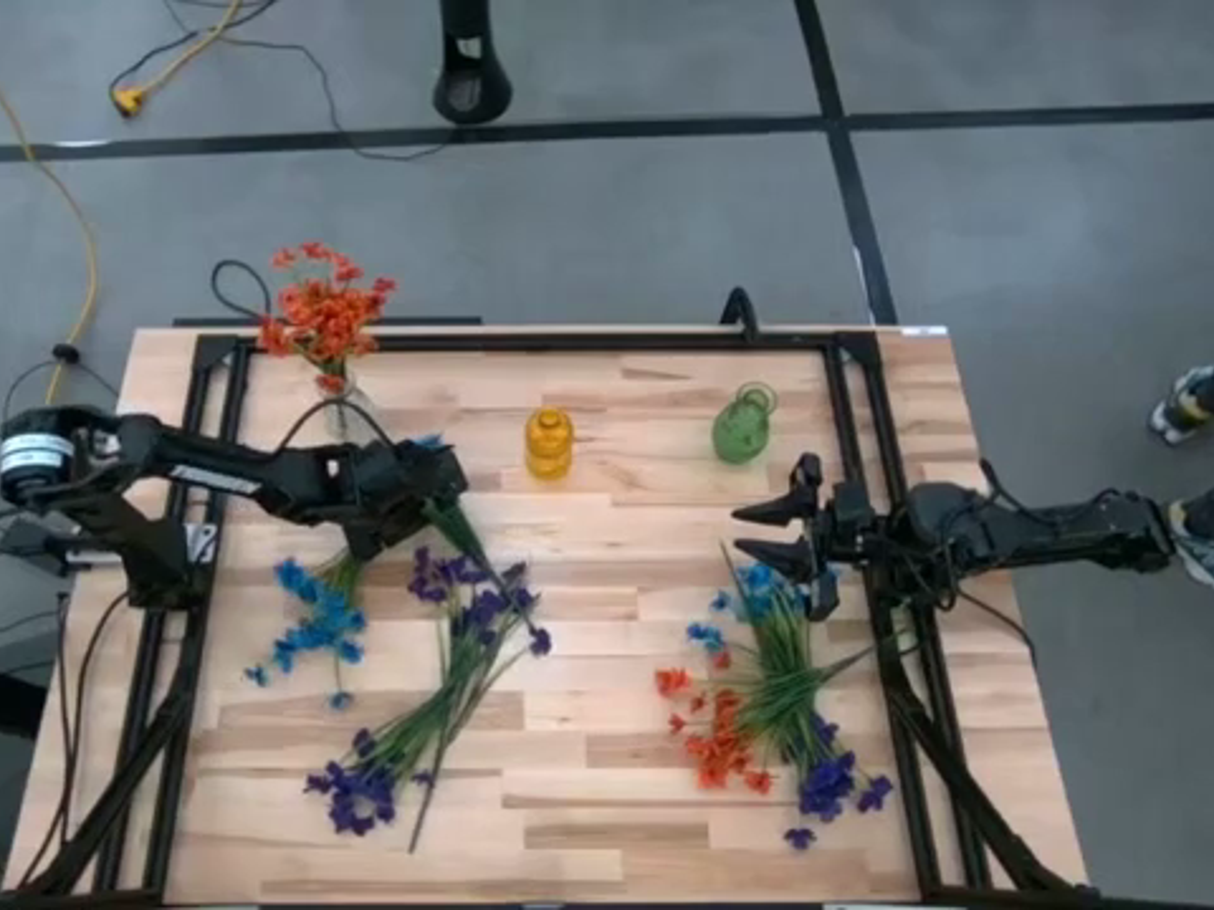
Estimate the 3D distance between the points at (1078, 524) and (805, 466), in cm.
29.4
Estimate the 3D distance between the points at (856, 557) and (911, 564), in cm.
6.1
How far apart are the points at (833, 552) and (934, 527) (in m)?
0.108
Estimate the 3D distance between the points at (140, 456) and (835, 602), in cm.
66.6
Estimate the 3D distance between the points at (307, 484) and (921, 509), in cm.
61.2
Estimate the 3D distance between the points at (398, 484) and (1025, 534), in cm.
67.1
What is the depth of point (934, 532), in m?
0.776
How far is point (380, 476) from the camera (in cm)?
86.8
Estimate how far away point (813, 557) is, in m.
0.845
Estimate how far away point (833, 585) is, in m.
0.806
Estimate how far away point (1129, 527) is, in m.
0.859
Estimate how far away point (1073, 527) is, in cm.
85.9
